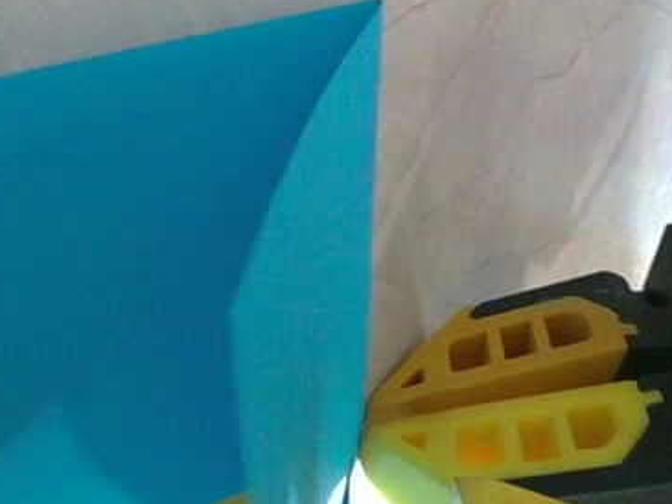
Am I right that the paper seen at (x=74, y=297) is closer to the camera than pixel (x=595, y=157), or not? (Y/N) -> Y
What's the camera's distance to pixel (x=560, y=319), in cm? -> 17 centimetres
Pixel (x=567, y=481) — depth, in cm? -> 13 centimetres
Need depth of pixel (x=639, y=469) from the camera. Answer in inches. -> 5 inches
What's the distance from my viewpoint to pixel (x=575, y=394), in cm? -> 15 centimetres
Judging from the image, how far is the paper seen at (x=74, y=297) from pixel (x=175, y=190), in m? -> 0.02 metres
